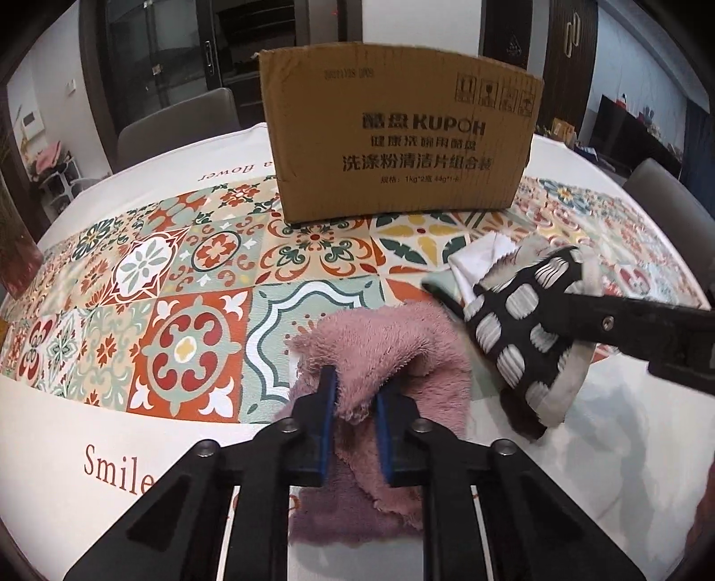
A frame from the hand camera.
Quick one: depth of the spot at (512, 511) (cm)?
Approx. 4.2 cm.
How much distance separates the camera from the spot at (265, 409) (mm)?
Approx. 137 mm.
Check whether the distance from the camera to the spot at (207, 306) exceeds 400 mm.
No.
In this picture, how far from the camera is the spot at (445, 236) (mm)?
Approx. 224 mm.
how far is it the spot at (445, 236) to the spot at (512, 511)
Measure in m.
Approx. 0.215 m.
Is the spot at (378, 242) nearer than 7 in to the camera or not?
No.
